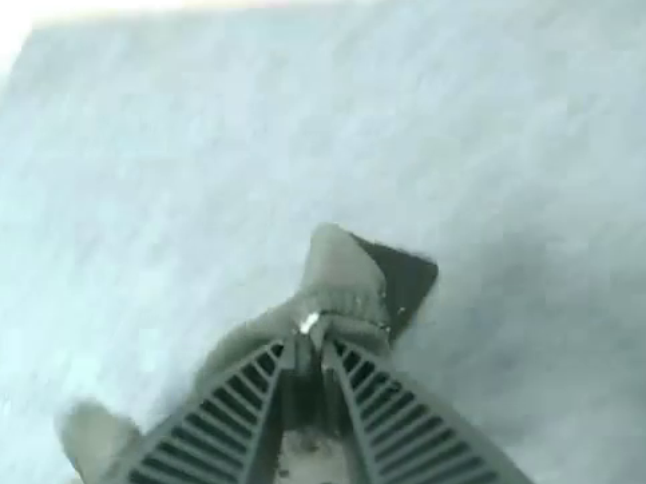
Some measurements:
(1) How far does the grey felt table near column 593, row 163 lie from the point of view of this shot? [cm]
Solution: Roughly 35.1 cm
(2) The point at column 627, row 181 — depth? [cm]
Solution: Roughly 33.9 cm
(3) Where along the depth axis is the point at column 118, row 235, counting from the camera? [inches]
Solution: Roughly 17.0 in
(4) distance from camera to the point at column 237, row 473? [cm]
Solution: Roughly 9.1 cm
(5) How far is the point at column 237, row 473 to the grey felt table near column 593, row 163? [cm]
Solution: Roughly 32.2 cm
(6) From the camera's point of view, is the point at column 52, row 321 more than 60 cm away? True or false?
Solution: False
